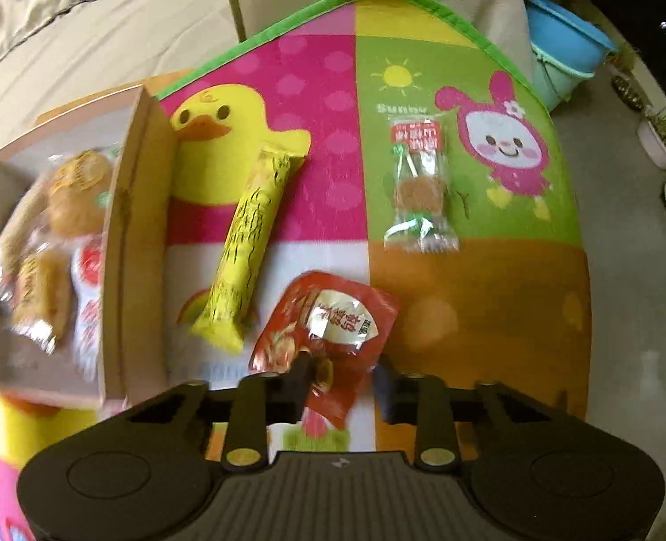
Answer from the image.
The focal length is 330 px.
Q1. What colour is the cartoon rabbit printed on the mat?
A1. The cartoon rabbit is pink with a white face.

Q2. the depth at the yellow cheese stick at <248, 245>? Round it.
A2. 0.18m.

Q3. Depth of the colourful cartoon play mat at <491, 293> minus depth of the box at <133, 232>? Round it.
A3. 0.03m.

Q4. Depth comparison between the point at <467, 141> and the point at <213, 321>: which is farther?
A4. The point at <467, 141>.

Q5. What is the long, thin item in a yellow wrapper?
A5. A packaged snack stick

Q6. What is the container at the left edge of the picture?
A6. An open box of wrapped snacks

